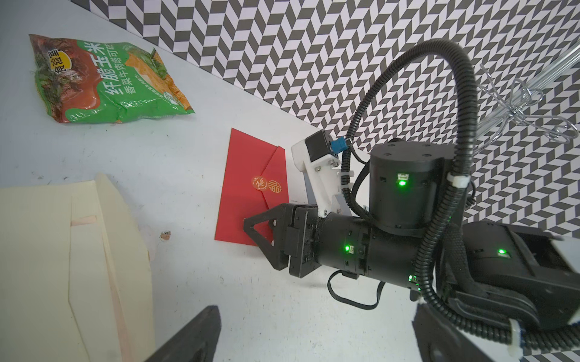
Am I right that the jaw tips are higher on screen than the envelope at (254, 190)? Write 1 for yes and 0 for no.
0.

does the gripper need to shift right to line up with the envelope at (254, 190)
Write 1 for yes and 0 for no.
0

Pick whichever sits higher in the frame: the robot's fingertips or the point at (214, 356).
In the frame, the robot's fingertips appear higher than the point at (214, 356).

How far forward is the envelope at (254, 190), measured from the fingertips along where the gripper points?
10 inches more.

